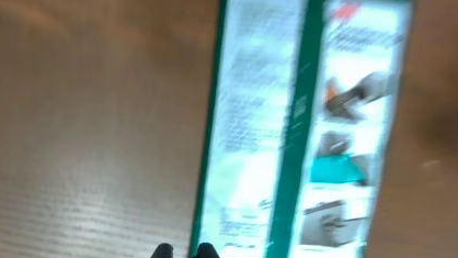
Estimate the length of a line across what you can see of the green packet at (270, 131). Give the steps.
True span ≈ 13.7 cm
Opposite edges: (207, 124), (386, 146)
Apparent span = √((386 − 207)² + (146 − 124)²) = 180 px
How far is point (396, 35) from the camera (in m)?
0.25
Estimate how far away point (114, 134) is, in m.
0.25
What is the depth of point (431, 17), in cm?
25.8
